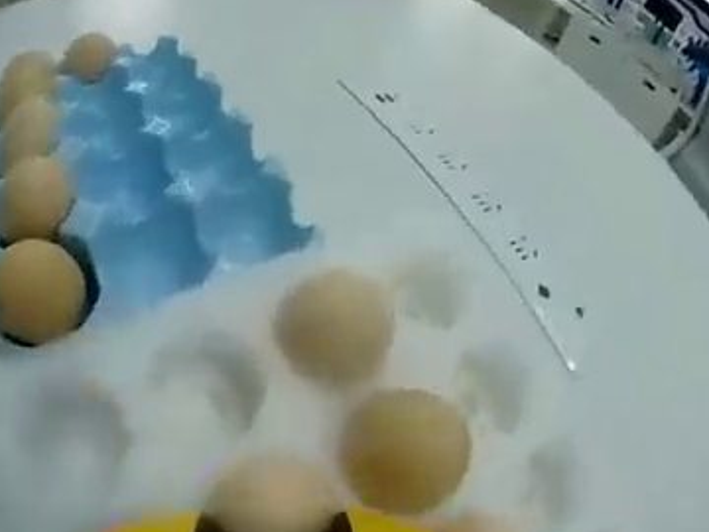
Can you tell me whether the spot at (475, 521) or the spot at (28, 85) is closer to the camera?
The spot at (475, 521).
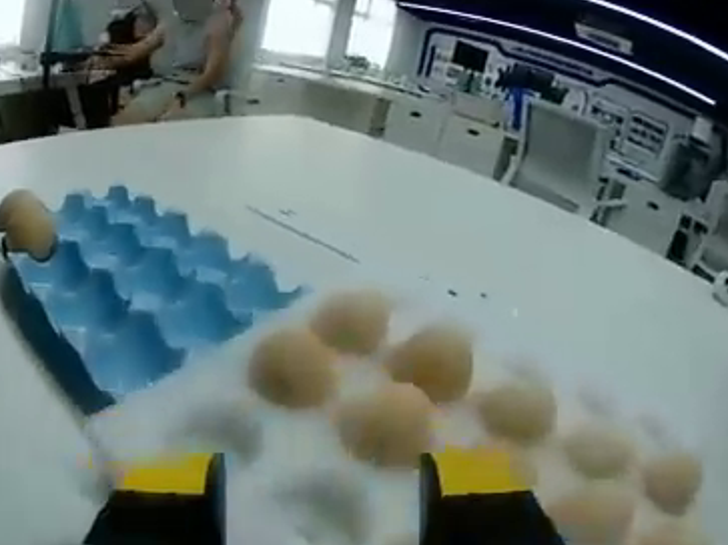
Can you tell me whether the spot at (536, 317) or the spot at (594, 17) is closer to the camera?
The spot at (536, 317).
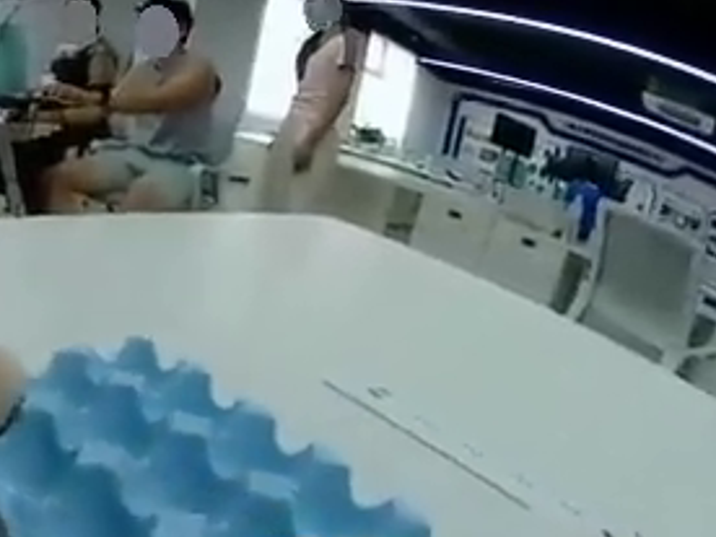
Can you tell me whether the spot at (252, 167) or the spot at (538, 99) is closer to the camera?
The spot at (252, 167).
